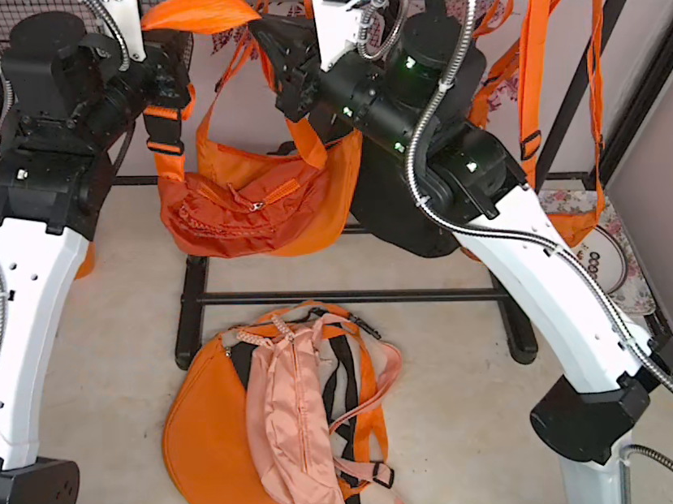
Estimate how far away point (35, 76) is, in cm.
43.0
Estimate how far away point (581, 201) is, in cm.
119.2
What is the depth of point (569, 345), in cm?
49.3
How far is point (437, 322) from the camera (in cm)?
101.8
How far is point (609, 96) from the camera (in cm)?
115.4
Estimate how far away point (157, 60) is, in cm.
54.8
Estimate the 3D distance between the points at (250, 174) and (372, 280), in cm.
34.0
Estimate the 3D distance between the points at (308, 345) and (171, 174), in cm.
36.2
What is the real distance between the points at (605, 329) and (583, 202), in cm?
79.1
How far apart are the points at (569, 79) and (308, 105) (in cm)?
41.8
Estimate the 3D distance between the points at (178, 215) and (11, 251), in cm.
33.0
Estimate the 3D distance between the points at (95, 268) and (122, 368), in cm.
22.5
